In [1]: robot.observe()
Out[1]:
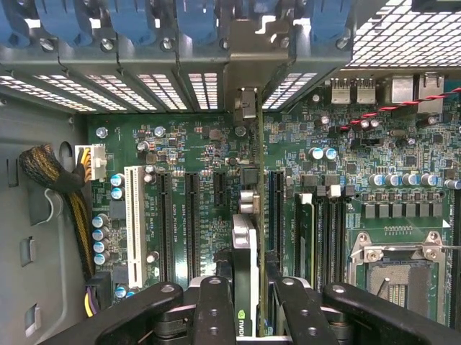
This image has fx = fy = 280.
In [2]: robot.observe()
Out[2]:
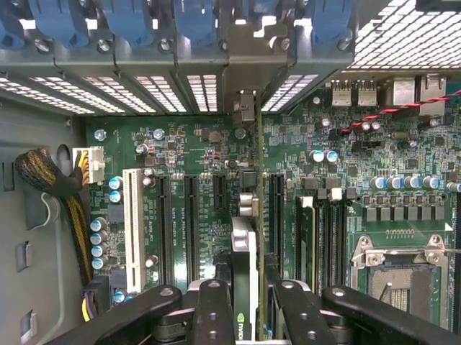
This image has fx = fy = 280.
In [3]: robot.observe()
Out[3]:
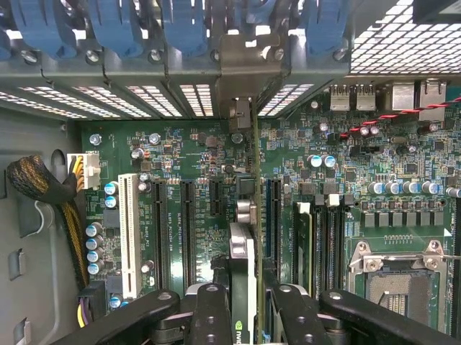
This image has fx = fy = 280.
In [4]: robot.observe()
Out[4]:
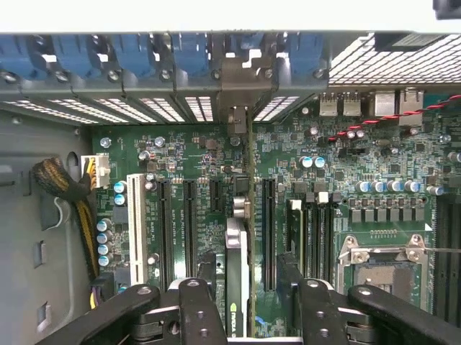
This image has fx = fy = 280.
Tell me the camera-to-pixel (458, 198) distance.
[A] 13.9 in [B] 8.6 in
[B] 8.6 in
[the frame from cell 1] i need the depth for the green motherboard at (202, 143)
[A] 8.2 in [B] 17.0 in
[A] 8.2 in
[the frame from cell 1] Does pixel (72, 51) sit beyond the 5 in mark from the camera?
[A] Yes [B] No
[B] No
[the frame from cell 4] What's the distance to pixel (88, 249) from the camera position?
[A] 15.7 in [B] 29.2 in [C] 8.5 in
[C] 8.5 in
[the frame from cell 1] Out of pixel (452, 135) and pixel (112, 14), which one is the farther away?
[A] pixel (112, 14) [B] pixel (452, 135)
[B] pixel (452, 135)
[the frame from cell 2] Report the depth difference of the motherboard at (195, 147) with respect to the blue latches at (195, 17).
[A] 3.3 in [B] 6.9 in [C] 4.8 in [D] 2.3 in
[C] 4.8 in
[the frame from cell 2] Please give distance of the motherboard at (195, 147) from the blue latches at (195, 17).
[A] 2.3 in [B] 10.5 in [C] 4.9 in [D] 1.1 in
[C] 4.9 in
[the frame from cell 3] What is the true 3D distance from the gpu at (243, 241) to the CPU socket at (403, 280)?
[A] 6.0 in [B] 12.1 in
[A] 6.0 in
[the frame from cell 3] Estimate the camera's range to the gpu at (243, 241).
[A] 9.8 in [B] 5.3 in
[B] 5.3 in
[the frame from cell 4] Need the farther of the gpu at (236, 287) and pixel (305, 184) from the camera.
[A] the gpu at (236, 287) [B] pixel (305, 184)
[B] pixel (305, 184)
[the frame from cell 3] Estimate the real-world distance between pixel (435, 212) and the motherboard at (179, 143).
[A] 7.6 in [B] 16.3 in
[A] 7.6 in
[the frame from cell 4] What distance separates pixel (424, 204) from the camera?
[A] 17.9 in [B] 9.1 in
[B] 9.1 in
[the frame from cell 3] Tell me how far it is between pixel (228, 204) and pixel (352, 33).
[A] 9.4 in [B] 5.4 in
[B] 5.4 in
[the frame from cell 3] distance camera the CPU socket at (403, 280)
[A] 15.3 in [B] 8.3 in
[B] 8.3 in
